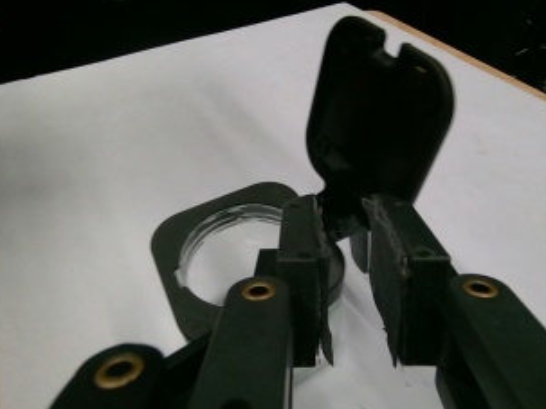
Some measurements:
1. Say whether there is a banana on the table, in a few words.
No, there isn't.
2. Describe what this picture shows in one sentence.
A dark robot gripper reaches over a white tabletop toward a dark object with a round clear window and an upright flap.
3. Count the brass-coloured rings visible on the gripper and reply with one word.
Three
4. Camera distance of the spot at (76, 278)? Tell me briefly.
About 27.4 centimetres from the camera.
